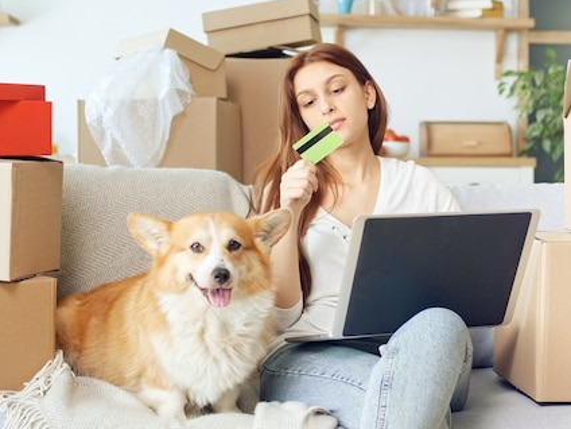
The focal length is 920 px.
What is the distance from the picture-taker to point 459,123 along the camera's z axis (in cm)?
485

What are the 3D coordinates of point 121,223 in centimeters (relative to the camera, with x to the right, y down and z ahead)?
(-37, 2, 206)

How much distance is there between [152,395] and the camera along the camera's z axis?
65.5 inches

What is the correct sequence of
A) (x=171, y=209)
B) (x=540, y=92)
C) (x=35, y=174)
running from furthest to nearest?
(x=540, y=92) → (x=171, y=209) → (x=35, y=174)

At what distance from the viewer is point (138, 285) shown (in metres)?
1.83

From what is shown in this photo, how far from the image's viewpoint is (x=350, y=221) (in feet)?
6.42

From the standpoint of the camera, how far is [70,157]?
14.3ft

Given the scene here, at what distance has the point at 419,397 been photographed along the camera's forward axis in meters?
1.43

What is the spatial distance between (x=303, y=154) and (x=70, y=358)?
0.62 m

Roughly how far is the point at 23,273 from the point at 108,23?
3363 mm

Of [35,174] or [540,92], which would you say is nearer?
[35,174]

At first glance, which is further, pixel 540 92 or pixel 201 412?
pixel 540 92

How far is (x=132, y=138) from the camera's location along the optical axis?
2.87 metres

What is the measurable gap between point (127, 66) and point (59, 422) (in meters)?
1.71

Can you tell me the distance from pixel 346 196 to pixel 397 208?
0.12 meters

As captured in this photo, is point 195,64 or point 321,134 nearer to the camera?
point 321,134

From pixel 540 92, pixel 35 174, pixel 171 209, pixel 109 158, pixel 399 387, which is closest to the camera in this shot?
pixel 399 387

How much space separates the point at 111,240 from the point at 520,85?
336cm

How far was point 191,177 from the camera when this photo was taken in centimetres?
215

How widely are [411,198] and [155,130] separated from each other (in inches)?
46.7

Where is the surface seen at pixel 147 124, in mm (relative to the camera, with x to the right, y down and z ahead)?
(-436, -283, 2898)

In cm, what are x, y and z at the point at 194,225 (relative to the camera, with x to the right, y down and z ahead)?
(-16, 2, 167)

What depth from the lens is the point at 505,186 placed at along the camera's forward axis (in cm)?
223
